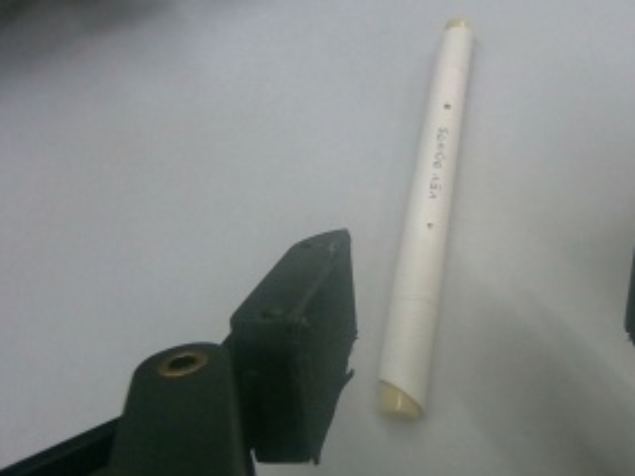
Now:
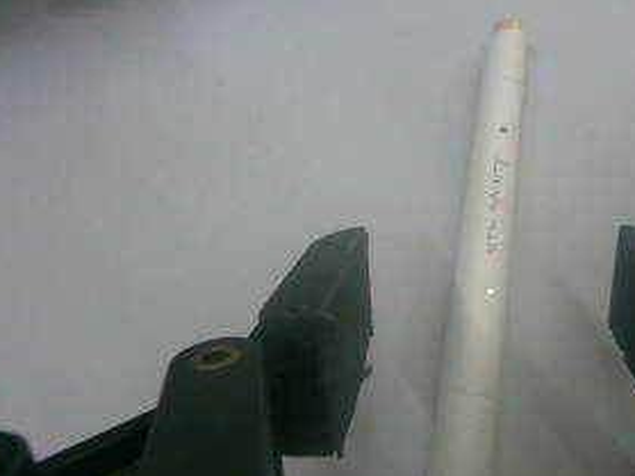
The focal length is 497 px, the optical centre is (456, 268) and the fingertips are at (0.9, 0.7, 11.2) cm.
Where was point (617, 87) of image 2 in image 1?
[549, 72]
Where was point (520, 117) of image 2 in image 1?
[464, 100]
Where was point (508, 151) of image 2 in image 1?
[451, 126]
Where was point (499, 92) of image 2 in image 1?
[446, 78]
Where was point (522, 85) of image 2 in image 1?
[467, 73]
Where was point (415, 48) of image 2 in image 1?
[382, 49]
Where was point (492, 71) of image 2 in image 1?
[441, 62]
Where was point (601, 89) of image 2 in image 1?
[535, 74]
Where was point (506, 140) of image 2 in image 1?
[449, 119]
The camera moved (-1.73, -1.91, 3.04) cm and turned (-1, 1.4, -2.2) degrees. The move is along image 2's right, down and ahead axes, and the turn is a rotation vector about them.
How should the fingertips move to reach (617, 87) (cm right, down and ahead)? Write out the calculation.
Match in image 1: (549, 72)
Lens distortion: small
With the camera's turn undone = (549, 72) rotated by (1, -1.4, 2.2) degrees = (545, 66)
Disparity in x = 545 - 617 = -72 px
Pixels from centre = 545 - 456 = 89 px
Depth = (focal length * move right - pixels from centre * move ahead) / disparity = (497 * (-1.73) - 89 * 3.04) / (-72) = (-859.81 - 270.56) / (-72) = -1130.37 / (-72) = 15.7 cm
Right of the camera = (x - centre x) * depth / focal length = (617 - 456) * 15.7 / 497 = 5.1 cm
Down from the camera = (y - centre y) * depth / focal length = (87 - 268) * 15.7 / 497 = -5.7 cm
From the fingertips = (right, down, depth) - fingertips = (5.1, -5.7, 15.7) - (0.9, 0.7, 11.2) = (4.2, -6.4, 4.5) cm
If I closed now, would that point be between the fingertips? no
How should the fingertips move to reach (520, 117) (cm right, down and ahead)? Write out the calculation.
Match in image 1: (464, 100)
Lens distortion: small
With the camera's turn undone = (464, 100) rotated by (1, -1.4, 2.2) degrees = (459, 91)
Disparity in x = 459 - 520 = -61 px
Pixels from centre = 459 - 456 = 3 px
Depth = (focal length * move right - pixels from centre * move ahead) / disparity = (497 * (-1.73) - 3 * 3.04) / (-61) = (-859.81 - 9.12) / (-61) = -868.93 / (-61) = 14.2 cm
Right of the camera = (x - centre x) * depth / focal length = (520 - 456) * 14.2 / 497 = 1.8 cm
Down from the camera = (y - centre y) * depth / focal length = (117 - 268) * 14.2 / 497 = -4.3 cm
From the fingertips = (right, down, depth) - fingertips = (1.8, -4.3, 14.2) - (0.9, 0.7, 11.2) = (0.9, -5.0, 3.0) cm
If I closed now, would that point be between the fingertips? no
